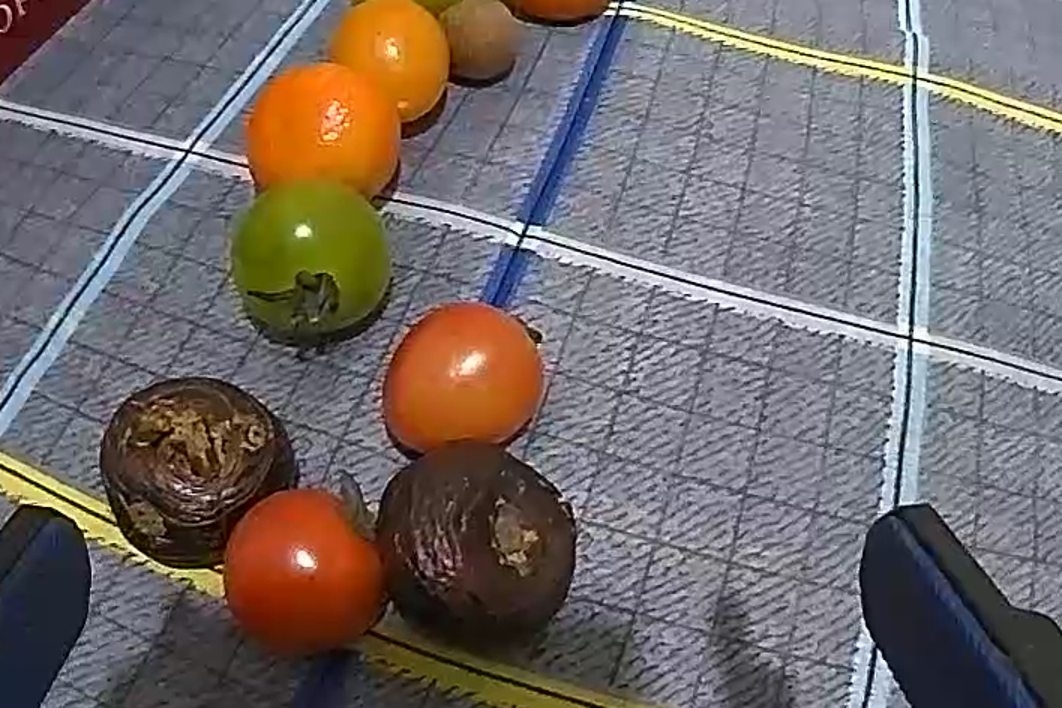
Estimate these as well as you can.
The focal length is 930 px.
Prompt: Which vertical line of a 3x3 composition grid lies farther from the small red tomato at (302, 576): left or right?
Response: right

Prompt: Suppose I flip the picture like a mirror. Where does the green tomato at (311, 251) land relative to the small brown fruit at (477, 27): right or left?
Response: right

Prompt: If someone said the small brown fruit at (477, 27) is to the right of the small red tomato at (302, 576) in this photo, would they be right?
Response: yes

